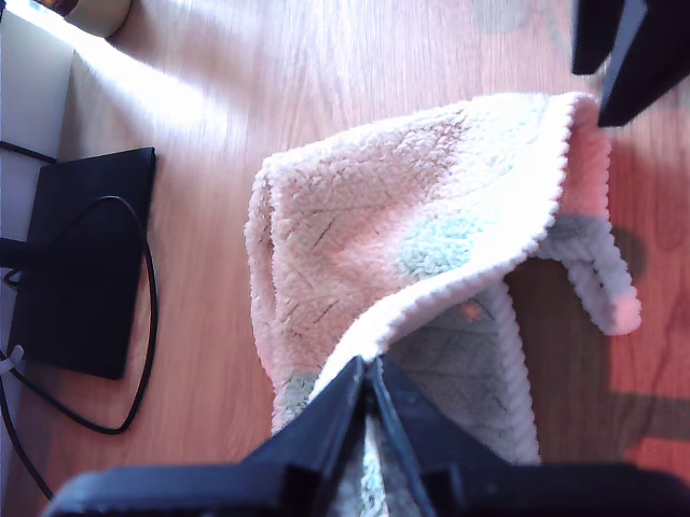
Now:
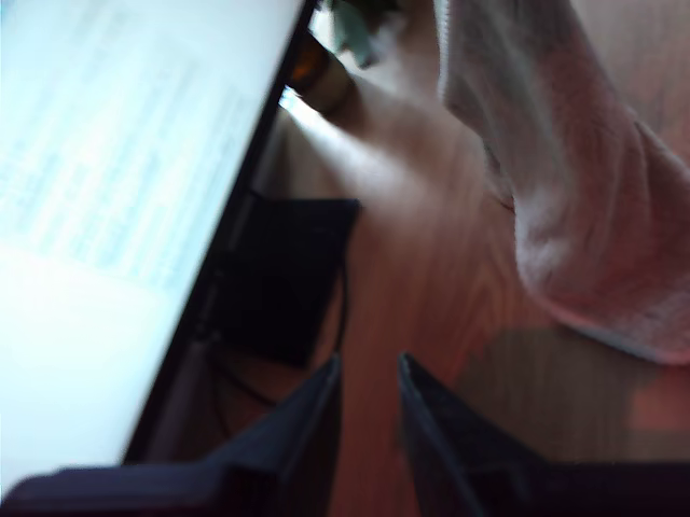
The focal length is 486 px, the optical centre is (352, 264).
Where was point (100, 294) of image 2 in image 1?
out of view
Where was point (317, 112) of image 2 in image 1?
[100, 38]
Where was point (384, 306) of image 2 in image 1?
[197, 283]
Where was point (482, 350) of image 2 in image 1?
hidden
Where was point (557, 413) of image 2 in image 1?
hidden
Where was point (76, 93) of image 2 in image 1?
out of view
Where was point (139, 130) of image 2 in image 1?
out of view
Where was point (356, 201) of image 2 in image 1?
[153, 151]
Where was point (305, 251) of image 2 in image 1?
[102, 225]
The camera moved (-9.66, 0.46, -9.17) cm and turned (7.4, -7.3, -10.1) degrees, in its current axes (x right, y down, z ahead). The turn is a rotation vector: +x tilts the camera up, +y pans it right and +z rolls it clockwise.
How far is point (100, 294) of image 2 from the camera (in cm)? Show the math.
Match in image 1: out of view, so can't triangulate
Estimated depth ≈ 36.1 cm
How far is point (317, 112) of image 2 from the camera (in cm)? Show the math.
Match in image 1: (100, 38)
Lens distortion: small
Without the rotation = (100, 38) rotated by (-7.4, 7.3, 10.1) degrees = (218, 88)
Parallax in x = 218 - 317 = -99 px
Pixels from centre = 218 - 352 = -134 px
Depth = (focal length * move right - pixels from centre * move ahead) / parallax = (486 * (-9.66) - (-134) * (-9.17)) / (-99) = (-4694.76 - 1228.78) / (-99) = -5923.54 / (-99) = 59.8 cm
